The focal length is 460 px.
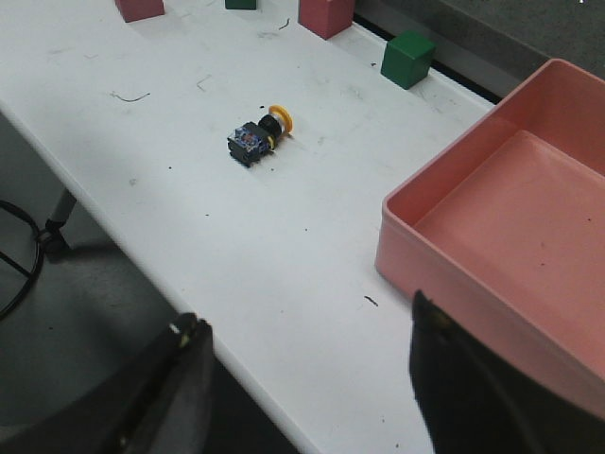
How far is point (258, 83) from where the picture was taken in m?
0.63

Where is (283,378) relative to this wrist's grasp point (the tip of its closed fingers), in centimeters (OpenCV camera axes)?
(-1.7, 10.9, 28.8)

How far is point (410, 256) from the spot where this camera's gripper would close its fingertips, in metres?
0.30

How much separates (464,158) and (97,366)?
1.00 metres

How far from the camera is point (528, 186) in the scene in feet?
1.77

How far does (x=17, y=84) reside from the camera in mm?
599

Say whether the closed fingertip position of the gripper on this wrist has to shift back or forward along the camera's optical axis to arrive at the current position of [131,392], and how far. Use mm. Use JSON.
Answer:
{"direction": "back", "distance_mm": 39}

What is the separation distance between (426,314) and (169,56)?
63.4 cm

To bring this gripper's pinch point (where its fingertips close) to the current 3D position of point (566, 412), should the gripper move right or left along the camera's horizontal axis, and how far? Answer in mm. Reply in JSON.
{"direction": "right", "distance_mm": 36}

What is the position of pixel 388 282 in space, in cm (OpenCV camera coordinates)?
(8.9, 6.6, 46.4)

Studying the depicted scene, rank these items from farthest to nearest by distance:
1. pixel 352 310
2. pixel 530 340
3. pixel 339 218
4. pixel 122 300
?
1. pixel 122 300
2. pixel 339 218
3. pixel 352 310
4. pixel 530 340

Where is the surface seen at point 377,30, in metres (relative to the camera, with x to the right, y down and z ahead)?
(0.118, -0.280, 0.708)

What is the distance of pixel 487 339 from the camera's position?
394mm

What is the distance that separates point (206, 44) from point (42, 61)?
0.22 metres

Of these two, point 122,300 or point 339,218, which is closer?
point 339,218

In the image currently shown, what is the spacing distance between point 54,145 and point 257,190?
0.24 m

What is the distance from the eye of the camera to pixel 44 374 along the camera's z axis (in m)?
1.10

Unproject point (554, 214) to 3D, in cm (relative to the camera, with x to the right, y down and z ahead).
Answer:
(28.2, -0.2, 51.9)

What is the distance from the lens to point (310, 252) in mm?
482

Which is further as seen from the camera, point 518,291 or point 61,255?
point 61,255

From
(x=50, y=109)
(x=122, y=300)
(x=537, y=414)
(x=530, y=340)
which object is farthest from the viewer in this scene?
(x=122, y=300)

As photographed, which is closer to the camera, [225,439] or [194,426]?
[194,426]

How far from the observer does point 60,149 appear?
1.770 feet

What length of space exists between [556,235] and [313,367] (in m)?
0.30

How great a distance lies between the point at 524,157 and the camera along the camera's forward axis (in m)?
0.57

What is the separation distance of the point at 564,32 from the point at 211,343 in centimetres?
62.4

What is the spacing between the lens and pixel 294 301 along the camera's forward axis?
0.45 meters
